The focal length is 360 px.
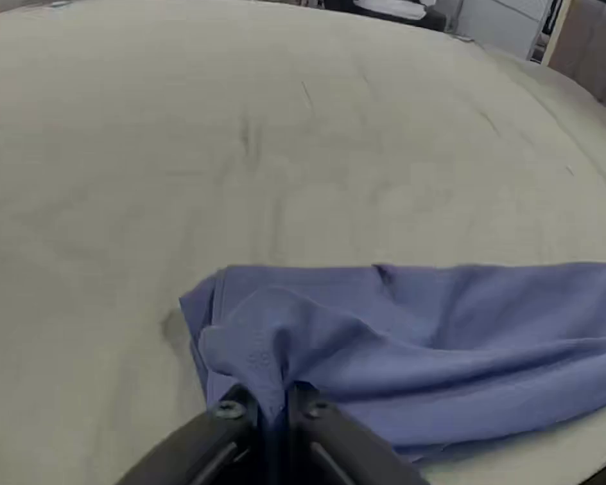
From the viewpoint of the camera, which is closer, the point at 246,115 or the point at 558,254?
the point at 558,254

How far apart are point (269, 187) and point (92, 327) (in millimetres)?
173

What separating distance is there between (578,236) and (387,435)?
1.155 feet

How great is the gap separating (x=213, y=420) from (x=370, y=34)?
2.943ft

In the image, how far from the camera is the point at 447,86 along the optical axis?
584mm

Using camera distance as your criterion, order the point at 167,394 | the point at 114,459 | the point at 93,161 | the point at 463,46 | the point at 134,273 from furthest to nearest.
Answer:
the point at 463,46 > the point at 93,161 > the point at 134,273 > the point at 167,394 > the point at 114,459

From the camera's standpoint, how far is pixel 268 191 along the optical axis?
0.290 meters

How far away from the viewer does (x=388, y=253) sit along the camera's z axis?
0.265 metres

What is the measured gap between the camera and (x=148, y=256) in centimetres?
22.4

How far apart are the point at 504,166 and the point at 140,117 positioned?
16.94 inches

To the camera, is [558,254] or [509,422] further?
[558,254]

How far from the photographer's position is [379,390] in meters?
0.147

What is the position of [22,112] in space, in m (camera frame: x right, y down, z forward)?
(-0.332, -0.154, 0.328)

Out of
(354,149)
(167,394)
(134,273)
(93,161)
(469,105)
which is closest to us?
(167,394)

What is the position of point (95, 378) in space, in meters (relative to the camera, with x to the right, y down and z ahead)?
(-0.107, 0.073, 0.163)

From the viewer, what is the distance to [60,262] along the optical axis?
0.678 ft

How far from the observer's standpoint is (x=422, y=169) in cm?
35.9

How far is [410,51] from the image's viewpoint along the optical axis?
0.724 m

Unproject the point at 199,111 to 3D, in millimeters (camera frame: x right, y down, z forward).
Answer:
(-111, -142, 368)

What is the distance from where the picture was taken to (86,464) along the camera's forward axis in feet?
0.433

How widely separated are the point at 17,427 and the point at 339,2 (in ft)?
9.182

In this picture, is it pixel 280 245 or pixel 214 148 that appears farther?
pixel 214 148

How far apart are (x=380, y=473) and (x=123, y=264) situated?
0.666 feet
